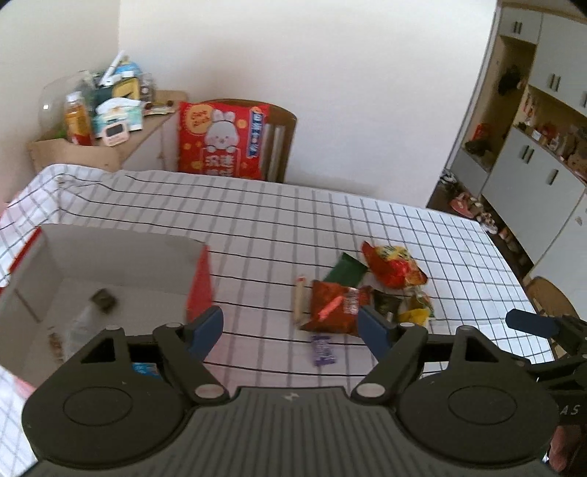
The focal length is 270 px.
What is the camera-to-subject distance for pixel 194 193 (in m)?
0.542

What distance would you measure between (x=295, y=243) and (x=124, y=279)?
289 millimetres

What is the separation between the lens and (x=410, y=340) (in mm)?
83

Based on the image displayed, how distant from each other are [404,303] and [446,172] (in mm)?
2767

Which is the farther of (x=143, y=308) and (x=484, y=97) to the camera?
(x=484, y=97)

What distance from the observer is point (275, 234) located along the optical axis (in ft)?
1.601

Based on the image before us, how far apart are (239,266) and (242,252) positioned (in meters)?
0.030

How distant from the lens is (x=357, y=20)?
774 mm

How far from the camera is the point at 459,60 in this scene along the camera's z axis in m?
0.831

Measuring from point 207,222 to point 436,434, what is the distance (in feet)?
1.594

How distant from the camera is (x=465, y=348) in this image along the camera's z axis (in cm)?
7.1

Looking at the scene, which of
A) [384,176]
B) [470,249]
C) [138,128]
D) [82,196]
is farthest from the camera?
[384,176]

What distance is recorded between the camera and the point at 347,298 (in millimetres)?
350

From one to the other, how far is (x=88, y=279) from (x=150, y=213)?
0.184 m

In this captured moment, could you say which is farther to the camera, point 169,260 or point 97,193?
point 97,193

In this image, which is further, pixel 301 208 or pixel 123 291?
pixel 301 208

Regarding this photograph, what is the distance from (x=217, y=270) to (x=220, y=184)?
0.240 m

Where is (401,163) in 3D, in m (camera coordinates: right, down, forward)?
(0.538, -0.392, 1.209)

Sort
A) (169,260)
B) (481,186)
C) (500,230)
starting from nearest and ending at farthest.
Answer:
(169,260) → (500,230) → (481,186)

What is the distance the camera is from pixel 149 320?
32.3 cm

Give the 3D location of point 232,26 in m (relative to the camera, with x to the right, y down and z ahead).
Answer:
(-0.222, -0.832, 0.791)

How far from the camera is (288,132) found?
102.7 cm

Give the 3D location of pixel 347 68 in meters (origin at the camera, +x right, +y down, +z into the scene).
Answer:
(0.229, -0.702, 0.919)
